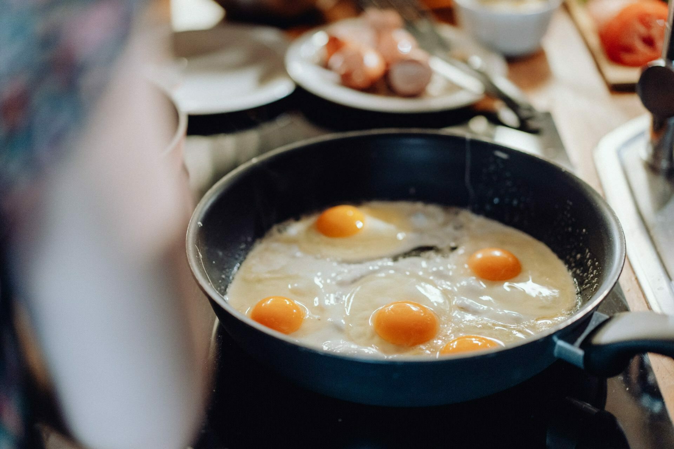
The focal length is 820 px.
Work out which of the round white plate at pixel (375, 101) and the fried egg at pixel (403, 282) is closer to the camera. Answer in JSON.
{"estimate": "fried egg"}

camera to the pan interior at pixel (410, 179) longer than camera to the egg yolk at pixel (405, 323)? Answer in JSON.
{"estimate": true}

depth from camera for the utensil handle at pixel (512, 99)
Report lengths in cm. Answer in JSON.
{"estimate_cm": 68.1}

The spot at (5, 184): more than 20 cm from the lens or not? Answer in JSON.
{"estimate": true}

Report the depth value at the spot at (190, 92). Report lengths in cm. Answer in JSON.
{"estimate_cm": 75.4}

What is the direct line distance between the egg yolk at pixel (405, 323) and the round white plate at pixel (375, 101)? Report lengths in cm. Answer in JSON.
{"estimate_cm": 28.4}

